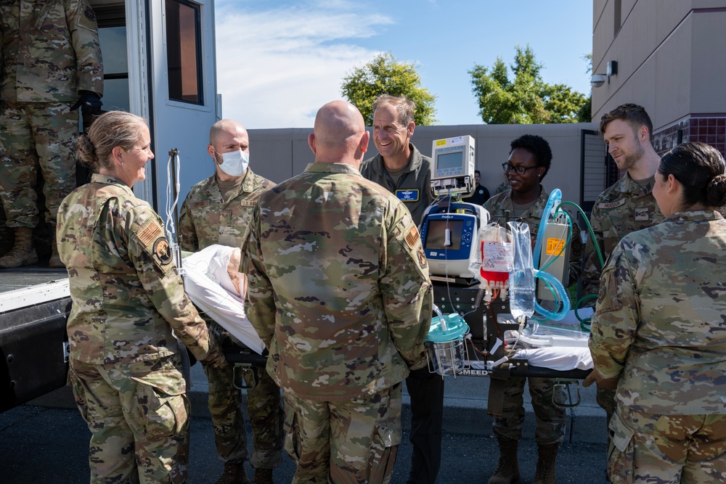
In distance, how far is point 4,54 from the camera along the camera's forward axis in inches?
173

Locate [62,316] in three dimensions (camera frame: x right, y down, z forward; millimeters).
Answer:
(-1452, 362, 2961)

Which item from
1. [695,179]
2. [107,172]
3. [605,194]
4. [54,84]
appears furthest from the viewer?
[54,84]

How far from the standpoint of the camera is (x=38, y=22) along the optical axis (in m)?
4.29

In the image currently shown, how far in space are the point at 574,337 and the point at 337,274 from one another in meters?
1.23

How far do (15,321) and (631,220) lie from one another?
3102mm

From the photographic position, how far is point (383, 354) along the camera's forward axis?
225 cm

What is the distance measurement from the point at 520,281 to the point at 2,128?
12.5 ft

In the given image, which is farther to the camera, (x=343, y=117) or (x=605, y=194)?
(x=605, y=194)

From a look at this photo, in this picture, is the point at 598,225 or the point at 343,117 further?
the point at 598,225

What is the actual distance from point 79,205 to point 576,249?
8.37 feet

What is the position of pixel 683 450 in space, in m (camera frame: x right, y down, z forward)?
(1.09, 0.71, 2.09)

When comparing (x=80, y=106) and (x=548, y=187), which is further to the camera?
(x=548, y=187)

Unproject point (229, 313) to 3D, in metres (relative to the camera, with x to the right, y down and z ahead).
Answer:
(-0.62, 0.33, 2.86)

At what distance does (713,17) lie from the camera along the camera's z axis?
561 centimetres

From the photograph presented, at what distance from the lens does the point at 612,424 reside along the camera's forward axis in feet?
7.46

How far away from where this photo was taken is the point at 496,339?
254 cm

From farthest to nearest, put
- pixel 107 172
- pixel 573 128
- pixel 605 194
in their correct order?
pixel 573 128, pixel 605 194, pixel 107 172

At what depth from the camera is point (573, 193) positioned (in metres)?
12.0

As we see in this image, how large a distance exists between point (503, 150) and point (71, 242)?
10795mm

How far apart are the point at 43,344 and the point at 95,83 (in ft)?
7.16

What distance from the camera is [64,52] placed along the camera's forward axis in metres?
4.34

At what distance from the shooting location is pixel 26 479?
360 centimetres
